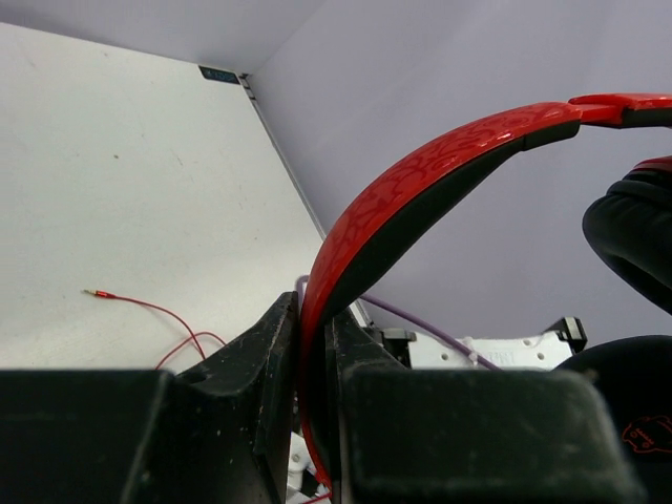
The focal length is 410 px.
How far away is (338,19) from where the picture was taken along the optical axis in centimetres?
87.6

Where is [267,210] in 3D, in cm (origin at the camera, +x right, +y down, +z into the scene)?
(-12.3, -9.2, 83.4)

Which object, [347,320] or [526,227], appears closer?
[347,320]

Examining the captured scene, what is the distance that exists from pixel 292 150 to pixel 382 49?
30.5 cm

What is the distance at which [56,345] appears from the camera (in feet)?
1.518

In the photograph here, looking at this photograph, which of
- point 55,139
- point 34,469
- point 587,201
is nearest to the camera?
point 34,469

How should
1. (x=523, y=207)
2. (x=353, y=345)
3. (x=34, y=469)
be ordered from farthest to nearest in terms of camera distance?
(x=523, y=207), (x=353, y=345), (x=34, y=469)

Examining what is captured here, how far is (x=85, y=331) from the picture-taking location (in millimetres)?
491

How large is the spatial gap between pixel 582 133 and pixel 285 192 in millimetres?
573

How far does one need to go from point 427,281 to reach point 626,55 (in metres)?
0.523

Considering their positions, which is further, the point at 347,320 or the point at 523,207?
the point at 523,207

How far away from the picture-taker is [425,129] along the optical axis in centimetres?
83.8

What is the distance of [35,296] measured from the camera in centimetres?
46.7

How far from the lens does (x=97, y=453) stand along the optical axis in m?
0.033

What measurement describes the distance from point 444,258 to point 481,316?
0.143m

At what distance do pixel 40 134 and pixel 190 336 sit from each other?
34.0 cm

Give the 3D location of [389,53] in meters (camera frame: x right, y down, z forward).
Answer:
(0.125, -0.416, 0.840)

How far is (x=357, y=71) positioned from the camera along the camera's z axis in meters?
0.882

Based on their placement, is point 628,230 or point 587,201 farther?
point 587,201

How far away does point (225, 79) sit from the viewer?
0.913 meters

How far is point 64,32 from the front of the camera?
2.120ft

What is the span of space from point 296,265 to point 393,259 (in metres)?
0.719

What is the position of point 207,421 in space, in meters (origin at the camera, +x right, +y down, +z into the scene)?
(-0.013, 0.018, 0.045)
